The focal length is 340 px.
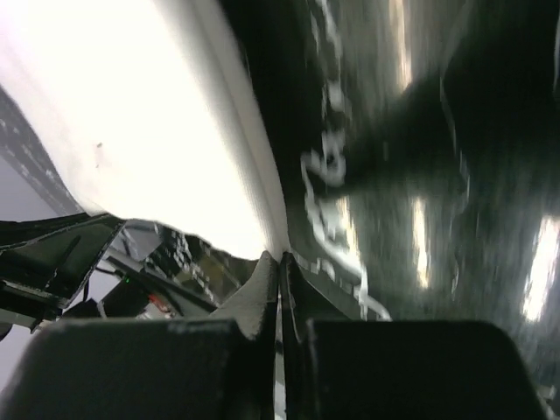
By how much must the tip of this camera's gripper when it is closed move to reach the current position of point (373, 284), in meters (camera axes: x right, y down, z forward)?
(0.047, 0.017, 0.024)

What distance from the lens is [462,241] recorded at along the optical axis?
0.120 metres

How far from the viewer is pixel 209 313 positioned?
81 millimetres

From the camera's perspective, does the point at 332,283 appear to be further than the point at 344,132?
Yes

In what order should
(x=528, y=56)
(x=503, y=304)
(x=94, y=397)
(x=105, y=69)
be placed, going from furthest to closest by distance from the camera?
(x=105, y=69) > (x=503, y=304) > (x=528, y=56) > (x=94, y=397)

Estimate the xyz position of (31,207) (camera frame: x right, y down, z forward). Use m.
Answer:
(-0.519, -0.012, 0.699)

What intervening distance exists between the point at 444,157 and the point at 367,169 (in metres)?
0.027

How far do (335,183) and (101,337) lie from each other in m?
0.115

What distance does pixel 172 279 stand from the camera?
1.486 feet

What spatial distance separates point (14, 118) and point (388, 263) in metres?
0.430

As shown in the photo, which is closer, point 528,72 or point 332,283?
point 528,72

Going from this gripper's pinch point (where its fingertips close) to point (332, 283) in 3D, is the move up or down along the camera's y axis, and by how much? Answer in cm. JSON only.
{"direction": "down", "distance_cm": 2.0}

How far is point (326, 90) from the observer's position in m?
0.111

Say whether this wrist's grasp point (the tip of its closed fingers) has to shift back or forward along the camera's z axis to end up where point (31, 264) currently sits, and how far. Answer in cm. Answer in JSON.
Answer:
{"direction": "forward", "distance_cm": 11.0}

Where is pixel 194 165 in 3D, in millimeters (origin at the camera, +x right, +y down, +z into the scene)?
(-44, -24, 168)

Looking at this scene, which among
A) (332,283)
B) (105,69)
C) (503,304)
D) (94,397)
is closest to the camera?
(94,397)

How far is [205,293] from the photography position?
1.309 feet

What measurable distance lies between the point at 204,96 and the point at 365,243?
9.3 centimetres

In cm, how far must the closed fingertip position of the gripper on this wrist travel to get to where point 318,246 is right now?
3.6

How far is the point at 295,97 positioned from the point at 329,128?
0.016 metres

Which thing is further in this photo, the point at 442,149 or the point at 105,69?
the point at 105,69

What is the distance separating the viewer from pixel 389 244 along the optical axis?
0.144 metres

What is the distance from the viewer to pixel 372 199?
132 millimetres

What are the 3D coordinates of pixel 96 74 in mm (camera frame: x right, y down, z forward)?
(-96, -72, 175)

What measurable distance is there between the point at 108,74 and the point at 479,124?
0.166 m

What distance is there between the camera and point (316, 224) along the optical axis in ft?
0.547

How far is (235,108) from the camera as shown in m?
0.135
